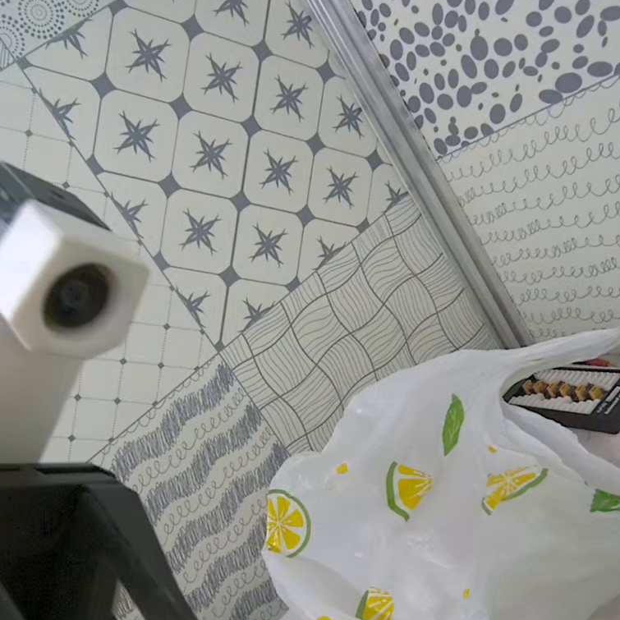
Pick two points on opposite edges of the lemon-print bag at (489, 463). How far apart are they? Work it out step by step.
Actual span ≈ 26.2 cm
Opposite edges: (419, 365), (594, 609)
Apparent span = √((594 - 419)² + (609 - 365)²) = 300 px
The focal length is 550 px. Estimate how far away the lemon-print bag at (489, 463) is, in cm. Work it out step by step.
Distance from the camera = focal length · actual span / apparent span = 550 · 26.2 / 300 = 48.0 cm
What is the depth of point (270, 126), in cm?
63.3
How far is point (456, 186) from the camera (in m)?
0.675
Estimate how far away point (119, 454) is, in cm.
59.7
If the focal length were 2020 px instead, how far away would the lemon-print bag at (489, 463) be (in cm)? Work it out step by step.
Distance from the camera = focal length · actual span / apparent span = 2020 · 26.2 / 300 = 176.4 cm
